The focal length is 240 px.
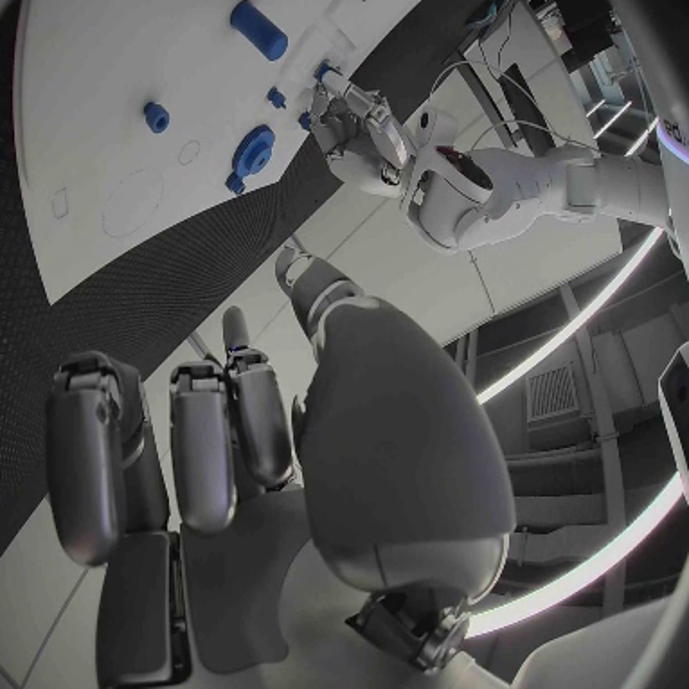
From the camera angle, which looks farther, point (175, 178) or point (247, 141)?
point (247, 141)

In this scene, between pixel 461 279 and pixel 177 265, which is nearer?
pixel 177 265

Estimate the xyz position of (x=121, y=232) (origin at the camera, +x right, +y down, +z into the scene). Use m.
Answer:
(-0.197, -0.084, 0.150)

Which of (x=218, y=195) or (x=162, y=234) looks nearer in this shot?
(x=162, y=234)

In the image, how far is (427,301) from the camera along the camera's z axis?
162.0cm

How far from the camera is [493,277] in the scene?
4.723 ft

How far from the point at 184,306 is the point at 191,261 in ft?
0.61

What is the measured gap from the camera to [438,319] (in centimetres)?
163.6

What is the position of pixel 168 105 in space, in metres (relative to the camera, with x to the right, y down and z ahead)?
(-0.115, -0.136, 0.107)

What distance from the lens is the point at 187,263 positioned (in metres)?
0.35

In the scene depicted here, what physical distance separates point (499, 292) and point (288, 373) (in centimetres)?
147.3

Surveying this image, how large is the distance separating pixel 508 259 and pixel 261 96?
5.469 feet

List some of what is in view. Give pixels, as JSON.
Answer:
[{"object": "empty palm", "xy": [240, 515]}]

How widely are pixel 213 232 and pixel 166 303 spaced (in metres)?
0.15

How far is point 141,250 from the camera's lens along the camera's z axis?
20.2cm

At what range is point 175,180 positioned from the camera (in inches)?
6.84

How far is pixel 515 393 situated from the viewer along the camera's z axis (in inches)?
106.67

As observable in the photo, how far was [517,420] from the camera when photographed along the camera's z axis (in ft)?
8.33
